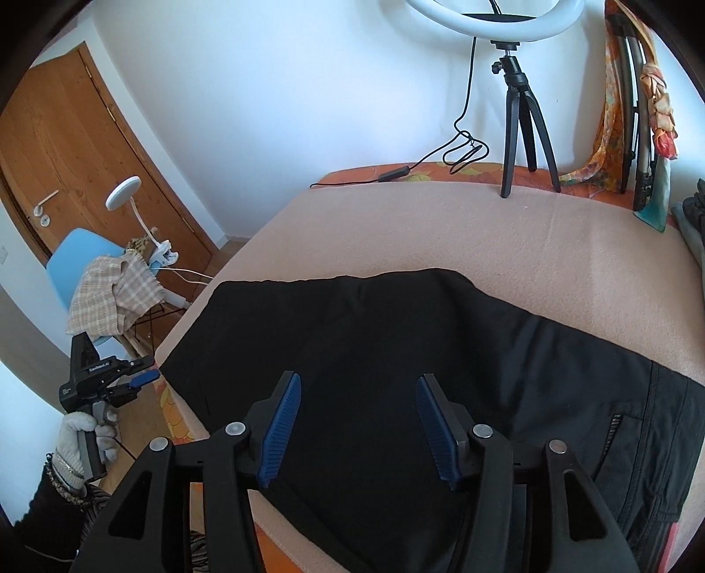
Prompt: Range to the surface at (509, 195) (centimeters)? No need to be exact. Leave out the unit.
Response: 31

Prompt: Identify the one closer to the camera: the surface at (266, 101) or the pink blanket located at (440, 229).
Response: pink blanket located at (440, 229)

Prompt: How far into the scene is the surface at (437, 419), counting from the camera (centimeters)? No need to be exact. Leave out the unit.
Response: 8

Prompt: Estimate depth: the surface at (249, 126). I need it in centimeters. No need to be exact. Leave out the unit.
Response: 64

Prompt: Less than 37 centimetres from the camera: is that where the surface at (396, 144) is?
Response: no

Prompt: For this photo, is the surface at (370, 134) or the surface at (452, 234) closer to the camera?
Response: surface at (452, 234)

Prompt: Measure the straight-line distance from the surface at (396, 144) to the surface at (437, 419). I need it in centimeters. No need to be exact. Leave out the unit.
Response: 54

